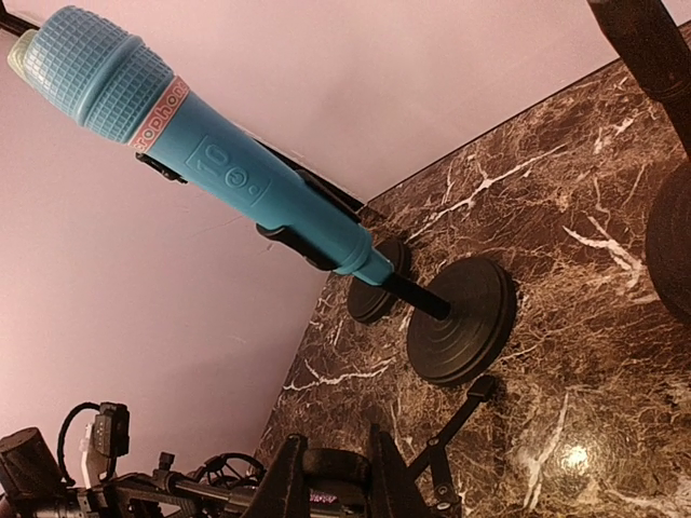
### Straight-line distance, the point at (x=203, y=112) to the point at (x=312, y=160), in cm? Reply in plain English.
A straight line from the point at (x=203, y=112) to the point at (x=312, y=160) would be 54.2 centimeters long.

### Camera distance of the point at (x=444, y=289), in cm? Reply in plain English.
Seen from the camera, the point at (x=444, y=289) lies at a depth of 30.5 centimeters.

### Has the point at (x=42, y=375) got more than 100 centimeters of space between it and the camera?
No

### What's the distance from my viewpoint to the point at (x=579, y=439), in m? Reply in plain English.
Looking through the camera, the point at (x=579, y=439) is about 0.154 meters away.

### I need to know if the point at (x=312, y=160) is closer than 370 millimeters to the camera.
No

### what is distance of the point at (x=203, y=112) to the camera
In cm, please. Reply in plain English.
Relative to the camera, the point at (x=203, y=112) sits at a depth of 14.1 centimeters.

